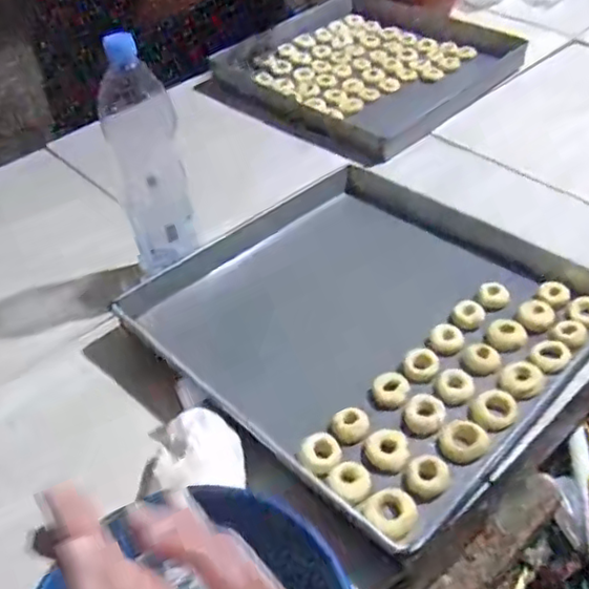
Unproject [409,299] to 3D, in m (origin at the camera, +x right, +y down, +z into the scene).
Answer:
(0.183, 0.008, 1.038)

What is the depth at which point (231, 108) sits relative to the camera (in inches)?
51.32

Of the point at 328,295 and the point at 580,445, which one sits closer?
the point at 580,445

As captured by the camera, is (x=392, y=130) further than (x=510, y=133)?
No

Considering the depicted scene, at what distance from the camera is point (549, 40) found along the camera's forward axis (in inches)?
58.60

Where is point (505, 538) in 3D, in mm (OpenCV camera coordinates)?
(237, 274, 734)

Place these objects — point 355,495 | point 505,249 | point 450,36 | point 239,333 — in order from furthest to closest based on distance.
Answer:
1. point 450,36
2. point 239,333
3. point 505,249
4. point 355,495

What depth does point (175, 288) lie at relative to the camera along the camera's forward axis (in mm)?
945

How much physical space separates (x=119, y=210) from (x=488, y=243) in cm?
51.1

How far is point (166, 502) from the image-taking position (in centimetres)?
33.3

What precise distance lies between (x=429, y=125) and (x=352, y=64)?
29.3 cm

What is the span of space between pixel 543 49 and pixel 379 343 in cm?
90.2

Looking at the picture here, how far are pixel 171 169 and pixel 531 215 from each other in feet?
2.027

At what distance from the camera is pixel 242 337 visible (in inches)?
39.68

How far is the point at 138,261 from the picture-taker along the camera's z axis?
915mm

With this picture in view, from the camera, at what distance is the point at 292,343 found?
1.036 m

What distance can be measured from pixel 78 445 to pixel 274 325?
335 mm

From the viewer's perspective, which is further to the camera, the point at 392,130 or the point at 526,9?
the point at 526,9

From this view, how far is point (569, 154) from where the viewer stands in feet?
5.563

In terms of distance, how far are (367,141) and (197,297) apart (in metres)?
0.437

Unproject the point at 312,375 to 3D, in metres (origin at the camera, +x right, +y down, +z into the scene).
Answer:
(0.028, 0.129, 1.047)

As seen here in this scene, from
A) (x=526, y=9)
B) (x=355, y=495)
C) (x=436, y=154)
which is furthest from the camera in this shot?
(x=526, y=9)

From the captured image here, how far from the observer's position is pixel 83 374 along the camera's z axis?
0.881 metres
